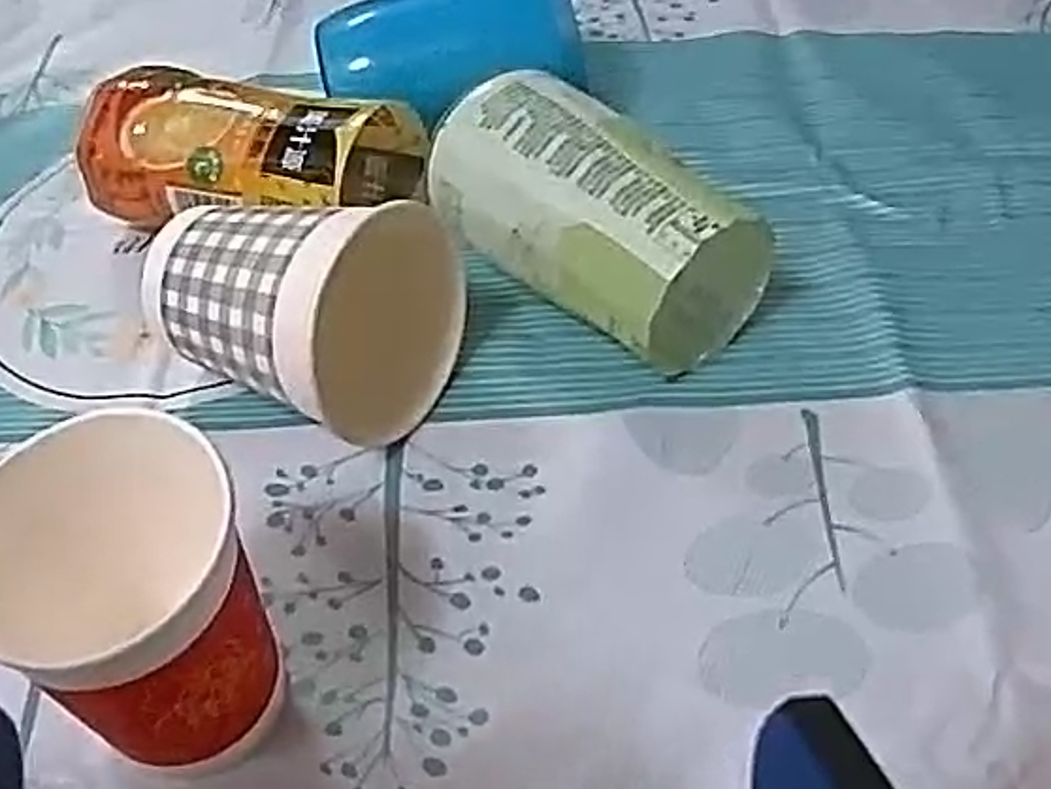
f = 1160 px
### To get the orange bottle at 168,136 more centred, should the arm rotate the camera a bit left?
Yes

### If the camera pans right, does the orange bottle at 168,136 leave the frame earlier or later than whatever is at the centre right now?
Earlier

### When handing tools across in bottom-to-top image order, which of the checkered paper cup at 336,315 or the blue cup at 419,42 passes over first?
The checkered paper cup

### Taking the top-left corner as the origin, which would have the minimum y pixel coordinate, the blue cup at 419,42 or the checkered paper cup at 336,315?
The blue cup

